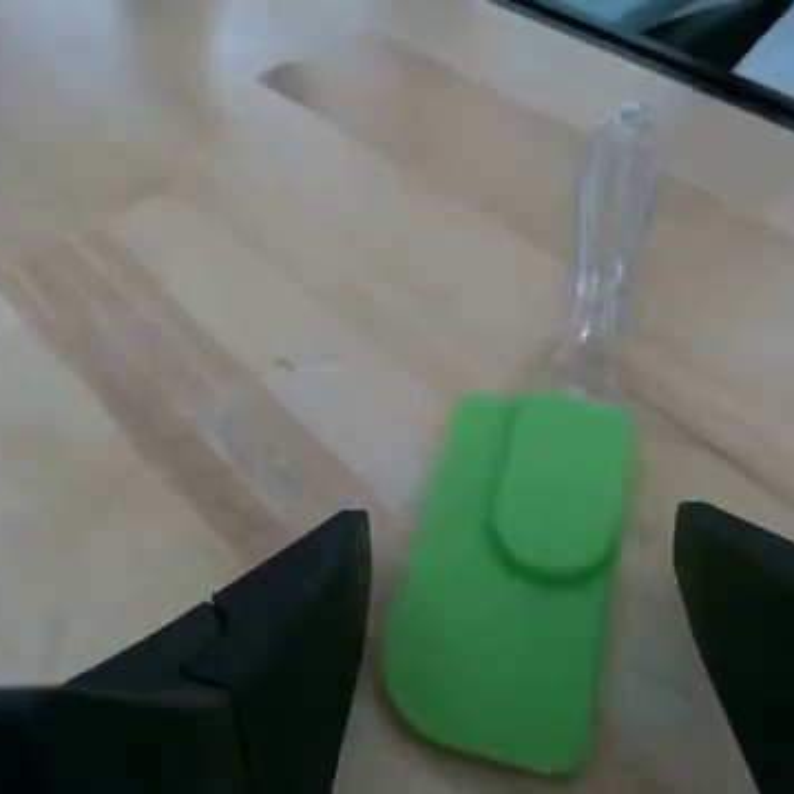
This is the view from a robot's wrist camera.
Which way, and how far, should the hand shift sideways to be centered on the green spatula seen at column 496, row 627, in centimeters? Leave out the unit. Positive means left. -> 0.3
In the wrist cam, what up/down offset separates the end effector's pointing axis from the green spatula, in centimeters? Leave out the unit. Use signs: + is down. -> 1.4
